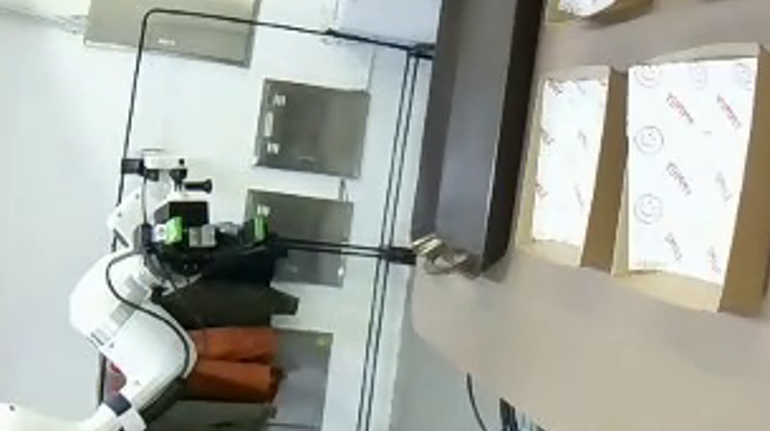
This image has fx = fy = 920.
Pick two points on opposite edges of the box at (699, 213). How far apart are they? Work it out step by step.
Real span: about 15.3 cm
Edges: (692, 309), (714, 46)
Span in the image = sqrt((714 - 692)^2 + (309 - 46)^2) = 264 px
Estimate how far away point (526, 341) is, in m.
0.793
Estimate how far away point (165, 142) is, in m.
4.097
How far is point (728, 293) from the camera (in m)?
0.485
